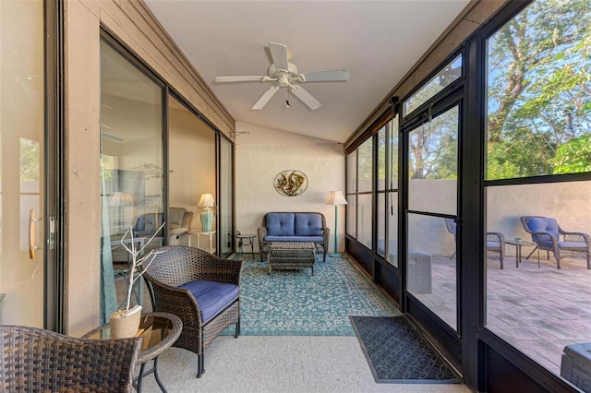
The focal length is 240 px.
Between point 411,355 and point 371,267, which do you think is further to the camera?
point 371,267

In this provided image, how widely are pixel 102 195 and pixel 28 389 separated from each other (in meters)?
1.06

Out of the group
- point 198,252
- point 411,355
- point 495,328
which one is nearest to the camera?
point 495,328

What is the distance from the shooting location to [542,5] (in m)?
1.23

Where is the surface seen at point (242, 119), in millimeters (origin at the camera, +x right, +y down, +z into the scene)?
(-1153, -1675, 5156)

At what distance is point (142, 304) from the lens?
2.12m

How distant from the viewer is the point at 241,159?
18.1 feet

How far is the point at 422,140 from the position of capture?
94.3 inches

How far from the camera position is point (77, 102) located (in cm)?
140

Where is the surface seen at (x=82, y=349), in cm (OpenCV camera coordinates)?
(-88, 63, 98)

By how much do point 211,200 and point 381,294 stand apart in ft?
10.2

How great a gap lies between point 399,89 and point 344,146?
2.77m

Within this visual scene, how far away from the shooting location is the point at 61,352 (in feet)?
3.25

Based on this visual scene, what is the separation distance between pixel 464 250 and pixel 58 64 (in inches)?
111

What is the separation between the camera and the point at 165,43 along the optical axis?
2307 millimetres

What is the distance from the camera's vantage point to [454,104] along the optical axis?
6.12 ft

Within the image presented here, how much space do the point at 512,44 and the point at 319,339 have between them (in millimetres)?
2535

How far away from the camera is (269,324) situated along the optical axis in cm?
240

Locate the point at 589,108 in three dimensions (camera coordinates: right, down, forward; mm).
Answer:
(1302, -390, 1051)

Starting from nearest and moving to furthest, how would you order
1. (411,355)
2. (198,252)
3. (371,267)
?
(411,355)
(198,252)
(371,267)

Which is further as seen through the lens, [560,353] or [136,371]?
[136,371]

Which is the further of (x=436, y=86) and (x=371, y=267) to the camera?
(x=371, y=267)

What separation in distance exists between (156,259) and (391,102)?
2.99 m
